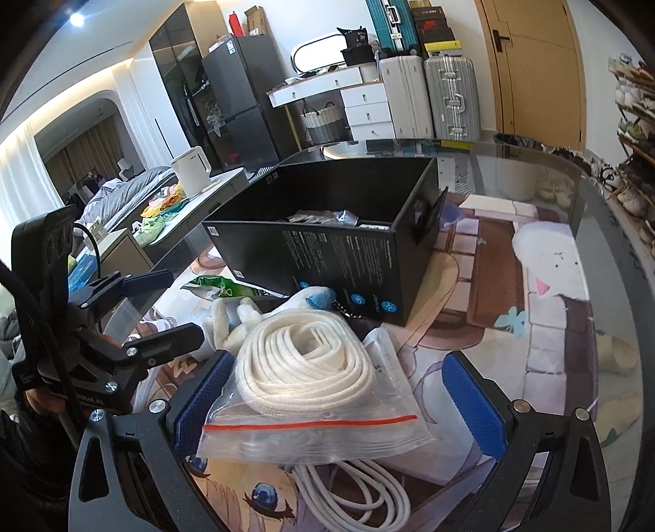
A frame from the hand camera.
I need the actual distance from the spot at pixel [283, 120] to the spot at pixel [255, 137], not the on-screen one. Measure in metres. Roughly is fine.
Best guess: 0.30 metres.
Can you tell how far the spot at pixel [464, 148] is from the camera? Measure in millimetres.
That's 421 millimetres.
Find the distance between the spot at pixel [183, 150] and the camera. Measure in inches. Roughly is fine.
Its depth is about 94 inches.
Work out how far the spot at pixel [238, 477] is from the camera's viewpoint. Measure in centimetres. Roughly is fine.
About 11 centimetres.
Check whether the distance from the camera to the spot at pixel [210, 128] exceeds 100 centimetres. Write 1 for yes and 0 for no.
1
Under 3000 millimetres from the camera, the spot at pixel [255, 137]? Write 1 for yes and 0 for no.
1
